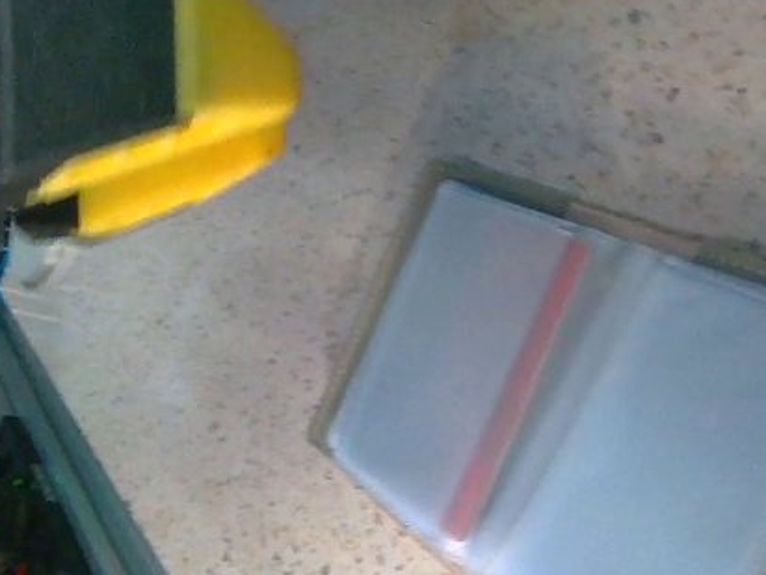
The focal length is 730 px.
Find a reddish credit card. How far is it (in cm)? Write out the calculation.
Pixel: (521, 386)
Opposite edges: (453, 537), (579, 244)
Apparent span = sqrt((579 - 453)^2 + (537 - 244)^2) = 319 px
True span: about 8.4 cm
Depth = focal length * true span / apparent span = 730 * 8.4 / 319 = 19.2 cm
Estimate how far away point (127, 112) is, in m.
0.138
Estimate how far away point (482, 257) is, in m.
0.207
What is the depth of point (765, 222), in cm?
16.1
